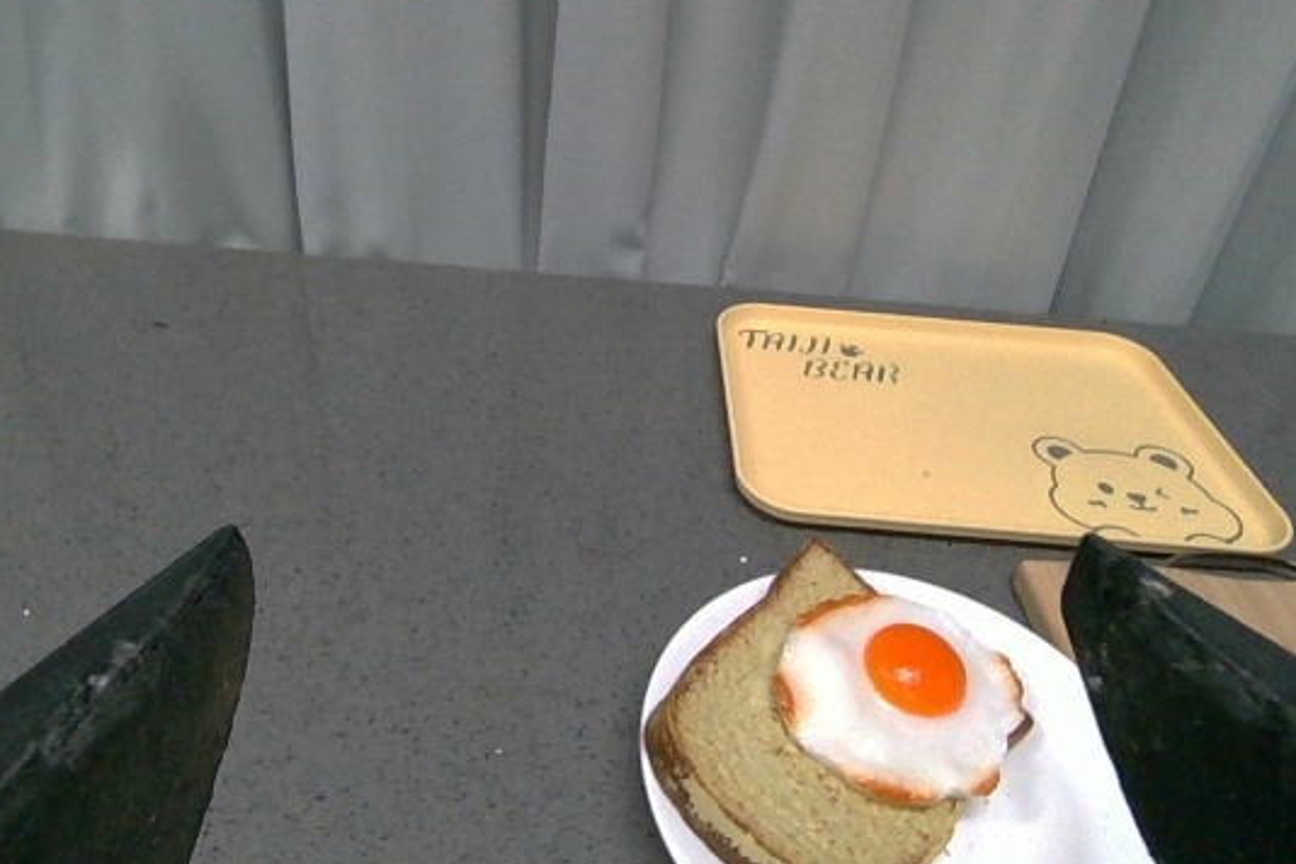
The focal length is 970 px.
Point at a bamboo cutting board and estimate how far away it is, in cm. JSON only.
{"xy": [1287, 612], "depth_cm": 48.1}
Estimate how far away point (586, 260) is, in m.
0.75
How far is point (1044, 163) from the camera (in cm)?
68.3
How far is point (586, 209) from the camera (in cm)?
72.5
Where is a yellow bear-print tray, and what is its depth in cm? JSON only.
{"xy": [879, 421], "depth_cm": 61.9}
